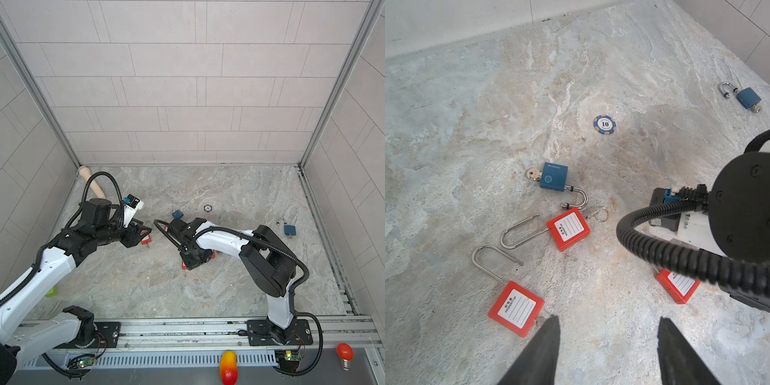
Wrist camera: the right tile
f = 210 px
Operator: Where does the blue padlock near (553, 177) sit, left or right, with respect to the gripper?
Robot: left
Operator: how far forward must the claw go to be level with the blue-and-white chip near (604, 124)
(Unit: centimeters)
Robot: approx. 34.2 cm
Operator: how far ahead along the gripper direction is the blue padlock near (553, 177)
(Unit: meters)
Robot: approx. 0.232 m
